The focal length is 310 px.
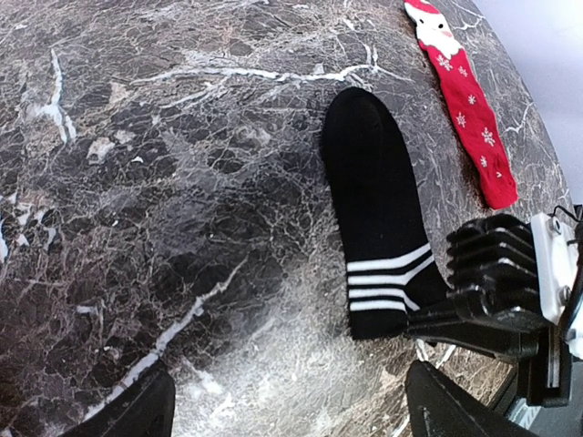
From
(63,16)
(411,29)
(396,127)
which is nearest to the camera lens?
(63,16)

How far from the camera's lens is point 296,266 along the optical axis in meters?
0.174

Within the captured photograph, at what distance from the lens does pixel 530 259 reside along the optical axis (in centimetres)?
7.8

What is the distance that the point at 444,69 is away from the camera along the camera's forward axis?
264 mm

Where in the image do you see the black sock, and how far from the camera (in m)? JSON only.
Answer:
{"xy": [372, 205], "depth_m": 0.200}

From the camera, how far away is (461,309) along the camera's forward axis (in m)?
0.086

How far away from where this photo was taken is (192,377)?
141 mm

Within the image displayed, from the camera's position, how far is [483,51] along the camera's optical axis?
34.4cm

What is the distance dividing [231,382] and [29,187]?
0.149m

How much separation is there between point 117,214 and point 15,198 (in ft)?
0.201

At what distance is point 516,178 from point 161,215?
378mm

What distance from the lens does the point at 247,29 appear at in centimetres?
19.3

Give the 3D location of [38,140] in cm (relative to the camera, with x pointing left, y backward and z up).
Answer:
(13.3, -13.0, 4.3)

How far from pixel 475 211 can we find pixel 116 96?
296 mm

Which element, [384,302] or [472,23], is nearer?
[384,302]

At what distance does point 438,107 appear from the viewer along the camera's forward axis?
258 millimetres

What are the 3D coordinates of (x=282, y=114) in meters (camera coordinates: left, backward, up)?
(0.000, -0.190, 0.066)

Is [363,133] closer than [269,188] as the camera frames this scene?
No

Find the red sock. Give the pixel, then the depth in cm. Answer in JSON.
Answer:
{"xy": [465, 100], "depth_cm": 26.5}
